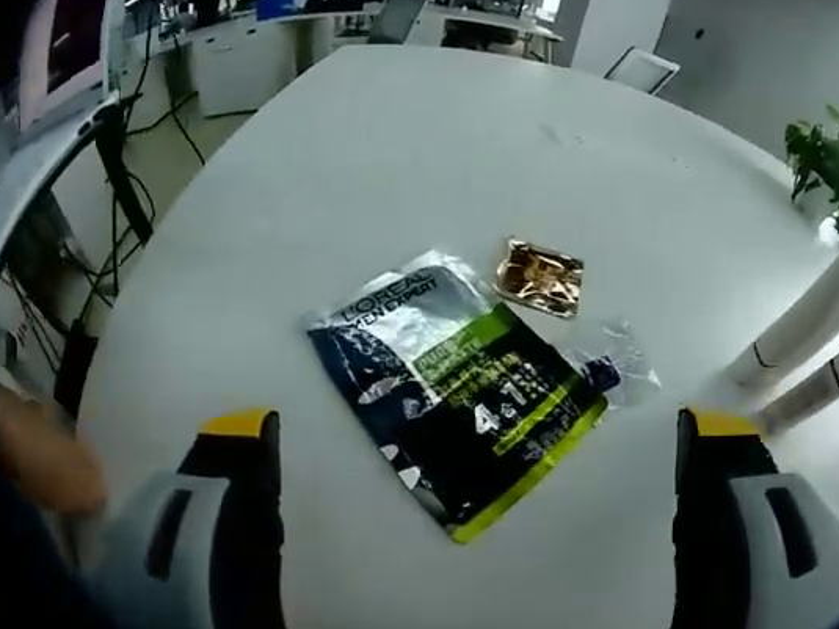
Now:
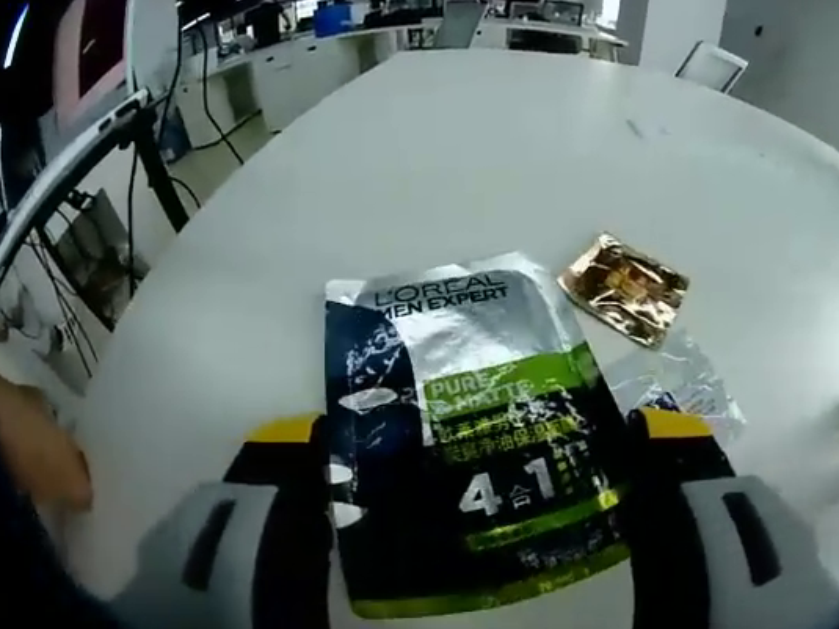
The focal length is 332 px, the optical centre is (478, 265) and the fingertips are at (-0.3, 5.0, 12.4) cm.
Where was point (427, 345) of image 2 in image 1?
[401, 337]
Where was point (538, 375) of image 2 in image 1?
[483, 333]
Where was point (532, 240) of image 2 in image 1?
[460, 243]
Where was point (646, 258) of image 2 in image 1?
[549, 250]
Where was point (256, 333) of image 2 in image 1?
[244, 328]
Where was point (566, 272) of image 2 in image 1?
[495, 276]
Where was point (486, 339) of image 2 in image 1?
[438, 319]
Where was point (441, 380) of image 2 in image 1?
[422, 357]
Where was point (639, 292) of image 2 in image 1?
[550, 279]
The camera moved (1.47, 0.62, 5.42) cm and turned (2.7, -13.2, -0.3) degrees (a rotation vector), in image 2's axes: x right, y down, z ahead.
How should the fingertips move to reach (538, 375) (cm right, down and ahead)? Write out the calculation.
Same point in image 1: (483, 333)
Lens distortion: too large to triangulate
Estimated depth ≈ 13.1 cm
Right of the camera ≈ 2.5 cm
Down from the camera ≈ 4.6 cm
From the fingertips = (right, down, depth) − fingertips = (2.5, 4.6, 13.1) − (-0.3, 5.0, 12.4) = (2.8, -0.4, 0.7) cm
Between the fingers? maybe
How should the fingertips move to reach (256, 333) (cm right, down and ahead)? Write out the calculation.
Same point in image 1: (244, 328)
Lens distortion: too large to triangulate
Estimated depth ≈ 14.5 cm
Right of the camera ≈ -11.8 cm
Down from the camera ≈ 3.6 cm
From the fingertips = (right, down, depth) − fingertips = (-11.8, 3.6, 14.5) − (-0.3, 5.0, 12.4) = (-11.5, -1.4, 2.1) cm
Between the fingers? no
